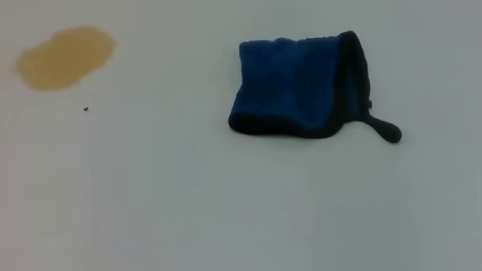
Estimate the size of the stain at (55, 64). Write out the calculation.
True span ≈ 9.0 cm
Edges: (25, 82), (107, 34)
Apparent span = sqrt((107 - 25)^2 + (82 - 34)^2) = 95 px
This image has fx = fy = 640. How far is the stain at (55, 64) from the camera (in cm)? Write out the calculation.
Distance = focal length * true span / apparent span = 640 * 9.0 / 95 = 60.6 cm
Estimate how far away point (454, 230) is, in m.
0.511
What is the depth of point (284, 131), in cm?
56.0
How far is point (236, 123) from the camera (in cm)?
56.4
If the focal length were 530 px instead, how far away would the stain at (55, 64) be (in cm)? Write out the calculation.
Distance = focal length * true span / apparent span = 530 * 9.0 / 95 = 50.2 cm
